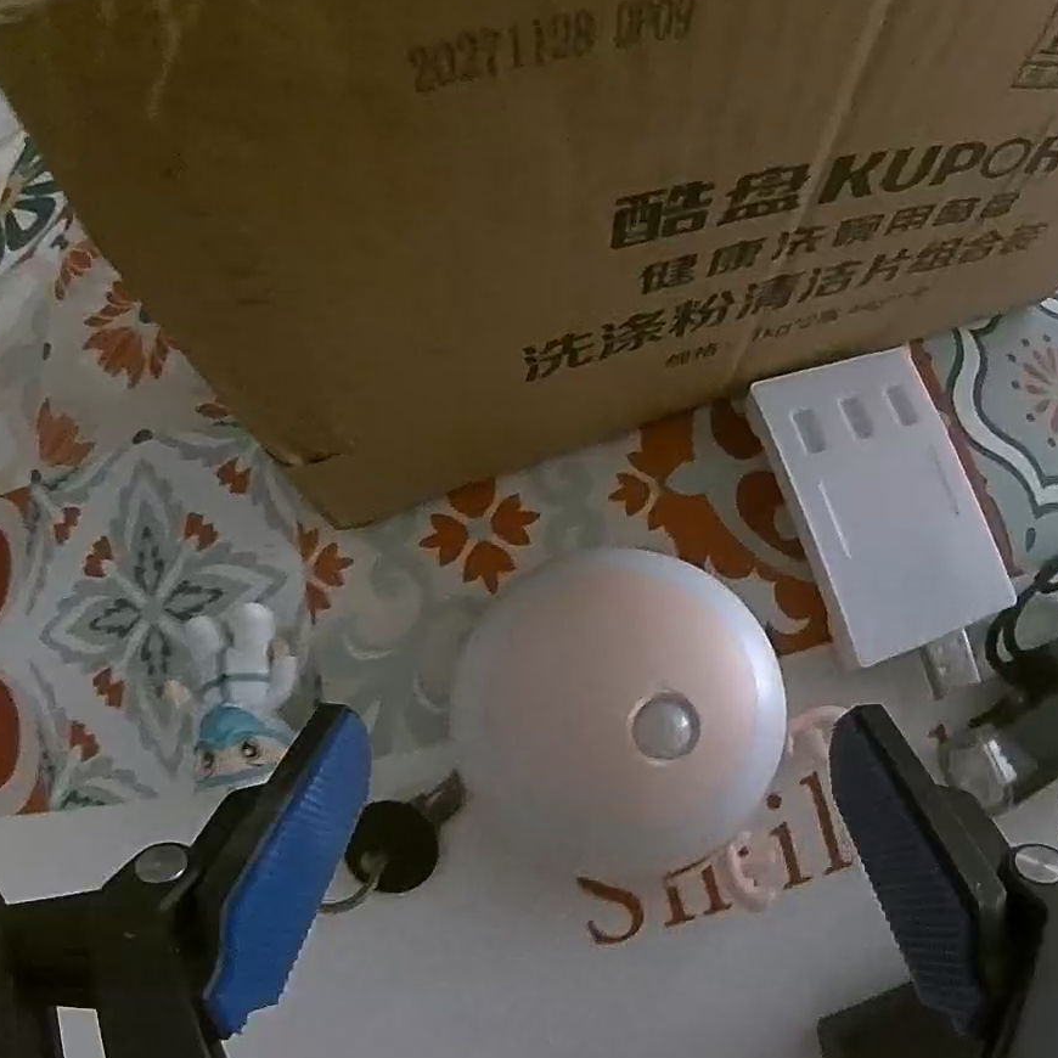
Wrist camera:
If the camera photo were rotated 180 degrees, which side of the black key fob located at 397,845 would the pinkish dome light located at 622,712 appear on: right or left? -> left
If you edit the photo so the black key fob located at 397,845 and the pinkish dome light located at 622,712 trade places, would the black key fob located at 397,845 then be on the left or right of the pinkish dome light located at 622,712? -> right
